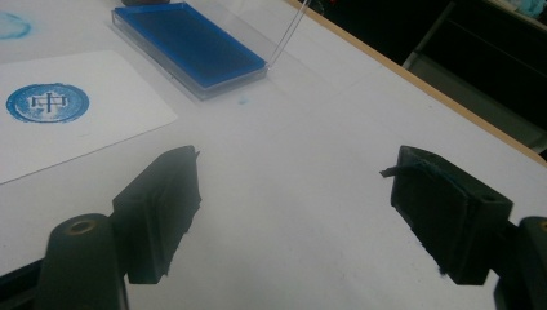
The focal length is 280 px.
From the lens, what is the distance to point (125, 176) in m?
0.173

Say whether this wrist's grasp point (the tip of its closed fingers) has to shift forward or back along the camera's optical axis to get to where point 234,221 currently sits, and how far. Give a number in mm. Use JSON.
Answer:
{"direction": "forward", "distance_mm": 63}

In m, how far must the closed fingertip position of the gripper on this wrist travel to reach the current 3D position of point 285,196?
0.091

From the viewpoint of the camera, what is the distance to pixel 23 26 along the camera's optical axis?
9.21 inches

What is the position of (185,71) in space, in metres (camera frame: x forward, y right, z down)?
(0.240, -0.075, -0.072)

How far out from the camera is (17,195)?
0.482 ft

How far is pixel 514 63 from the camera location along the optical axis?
1.345 m

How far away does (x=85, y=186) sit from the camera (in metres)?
0.161

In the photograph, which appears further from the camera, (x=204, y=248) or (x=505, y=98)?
(x=505, y=98)

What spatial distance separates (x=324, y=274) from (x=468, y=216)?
120 mm

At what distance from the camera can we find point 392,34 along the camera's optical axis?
155.1 cm

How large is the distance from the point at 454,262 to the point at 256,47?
31.7 centimetres

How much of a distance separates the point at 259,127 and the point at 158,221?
17.7 centimetres

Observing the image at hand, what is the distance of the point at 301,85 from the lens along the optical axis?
0.309m

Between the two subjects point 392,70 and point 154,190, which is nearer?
point 154,190

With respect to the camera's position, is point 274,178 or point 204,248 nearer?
point 204,248

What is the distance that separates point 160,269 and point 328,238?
0.136 metres

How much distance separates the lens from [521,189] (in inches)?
11.99

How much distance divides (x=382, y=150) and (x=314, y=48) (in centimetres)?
18.9

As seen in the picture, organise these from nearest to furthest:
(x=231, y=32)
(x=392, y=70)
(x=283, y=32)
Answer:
(x=231, y=32) < (x=283, y=32) < (x=392, y=70)

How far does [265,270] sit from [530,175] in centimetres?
36.0

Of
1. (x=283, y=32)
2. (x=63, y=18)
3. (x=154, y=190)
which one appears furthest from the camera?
(x=283, y=32)

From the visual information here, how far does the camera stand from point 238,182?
196mm

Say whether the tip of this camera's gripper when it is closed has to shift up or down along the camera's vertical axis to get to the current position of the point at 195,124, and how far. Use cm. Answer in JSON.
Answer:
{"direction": "up", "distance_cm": 3.3}

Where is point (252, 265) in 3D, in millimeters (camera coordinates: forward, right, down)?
(161, -12, 63)

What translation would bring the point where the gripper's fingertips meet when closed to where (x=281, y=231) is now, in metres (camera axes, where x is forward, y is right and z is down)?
(0.069, -0.003, 0.041)

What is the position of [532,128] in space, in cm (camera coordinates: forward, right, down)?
(136.0, 127.1, -13.3)
